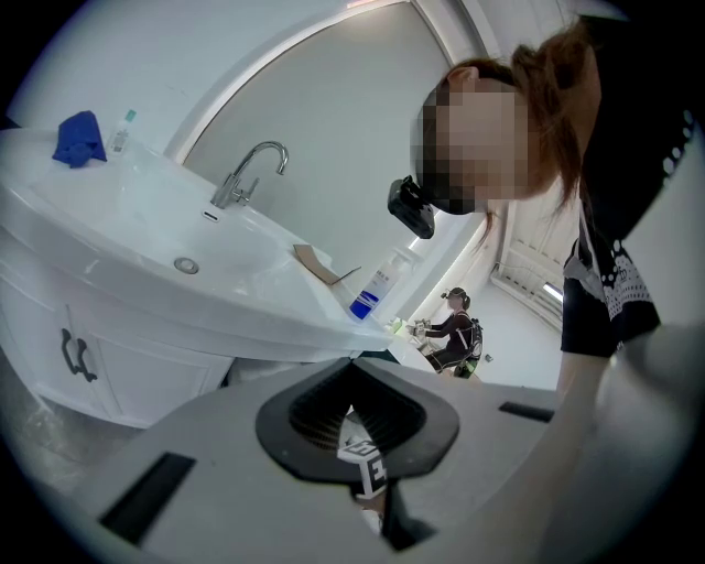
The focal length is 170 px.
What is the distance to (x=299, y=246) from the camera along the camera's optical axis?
0.620m

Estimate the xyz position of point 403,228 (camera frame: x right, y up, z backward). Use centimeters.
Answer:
(43.4, 41.0, -128.7)

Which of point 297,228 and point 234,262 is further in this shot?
point 297,228

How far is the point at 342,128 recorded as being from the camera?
654 millimetres

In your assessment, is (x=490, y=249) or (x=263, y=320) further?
(x=490, y=249)

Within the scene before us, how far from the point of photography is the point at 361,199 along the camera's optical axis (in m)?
0.952

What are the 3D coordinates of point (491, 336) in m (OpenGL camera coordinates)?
(3.238, -1.331, -3.005)

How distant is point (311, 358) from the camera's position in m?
0.371

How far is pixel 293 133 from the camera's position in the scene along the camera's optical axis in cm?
57.5

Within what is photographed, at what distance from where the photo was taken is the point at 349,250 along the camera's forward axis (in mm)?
1126

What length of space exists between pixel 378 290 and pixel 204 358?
0.413m

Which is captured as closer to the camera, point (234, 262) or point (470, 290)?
point (234, 262)

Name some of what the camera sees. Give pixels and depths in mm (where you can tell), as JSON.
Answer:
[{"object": "chrome tap", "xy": [229, 191], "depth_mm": 405}, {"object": "blue cloth", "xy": [78, 137]}]

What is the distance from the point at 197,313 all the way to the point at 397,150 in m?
1.201

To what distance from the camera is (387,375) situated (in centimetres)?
8.1

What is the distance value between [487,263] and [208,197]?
404.6 cm

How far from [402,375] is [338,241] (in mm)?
1006

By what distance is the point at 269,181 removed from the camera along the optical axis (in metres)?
0.646
